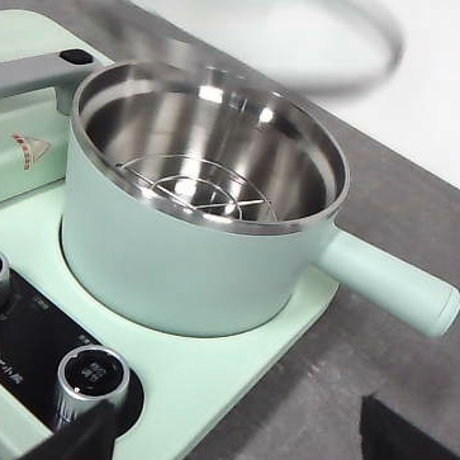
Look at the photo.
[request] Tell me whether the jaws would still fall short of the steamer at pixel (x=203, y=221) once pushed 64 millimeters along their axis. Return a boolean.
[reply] true
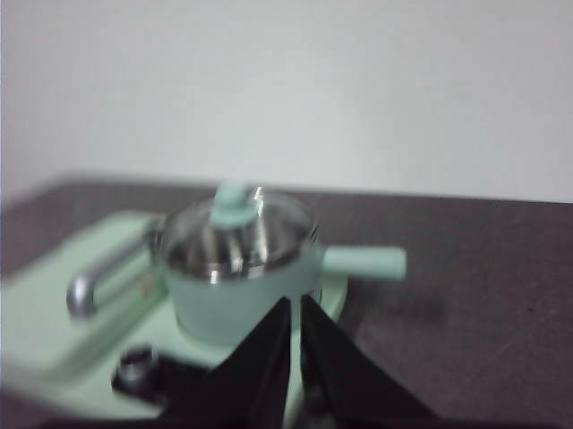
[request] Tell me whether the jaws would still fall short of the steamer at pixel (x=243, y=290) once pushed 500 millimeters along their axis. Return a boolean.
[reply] false
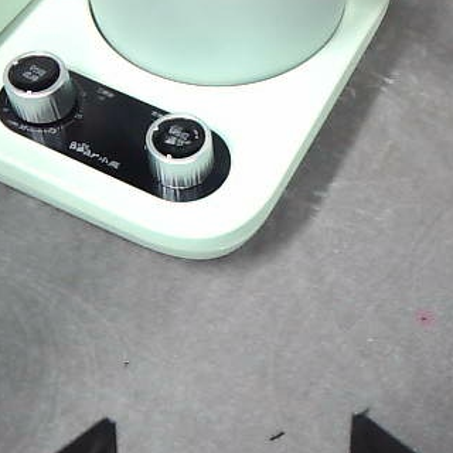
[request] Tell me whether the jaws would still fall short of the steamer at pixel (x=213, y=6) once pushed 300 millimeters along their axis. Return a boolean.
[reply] false
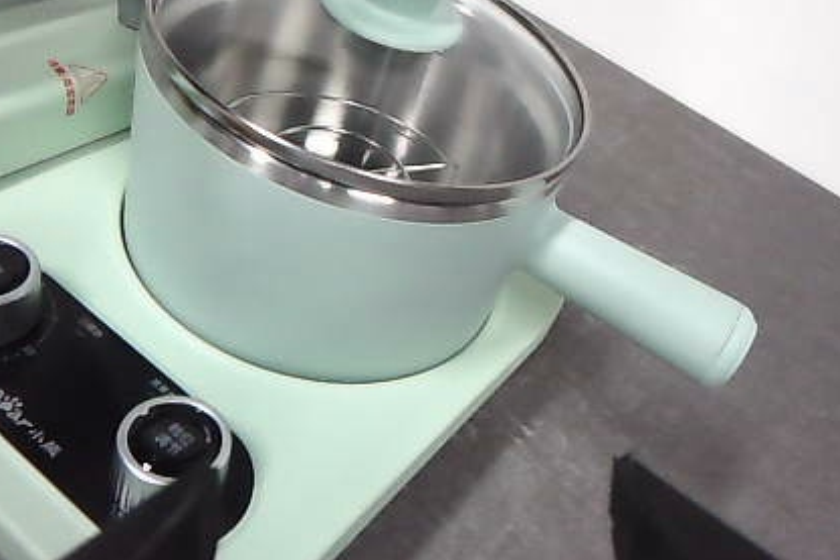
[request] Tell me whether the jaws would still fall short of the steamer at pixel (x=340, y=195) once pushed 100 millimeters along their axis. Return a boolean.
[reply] true
